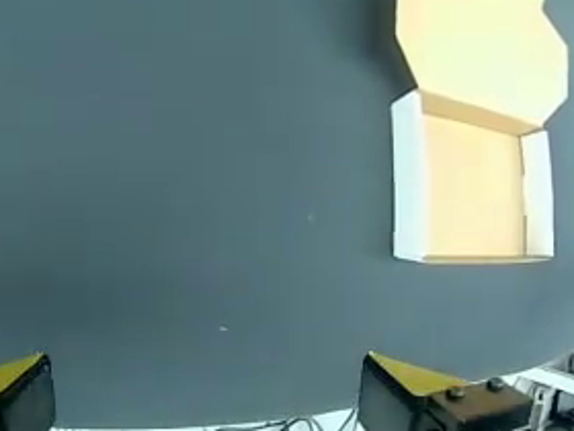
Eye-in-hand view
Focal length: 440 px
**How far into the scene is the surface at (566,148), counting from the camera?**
The camera is 49.8 centimetres from the surface at (566,148).

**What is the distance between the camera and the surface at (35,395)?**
Looks like 8.7 centimetres.

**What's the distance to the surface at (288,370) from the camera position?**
That's 34.4 centimetres.

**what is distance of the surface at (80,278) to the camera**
29.0 centimetres from the camera.

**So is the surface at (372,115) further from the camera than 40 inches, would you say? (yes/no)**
no

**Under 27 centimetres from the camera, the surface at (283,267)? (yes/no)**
no

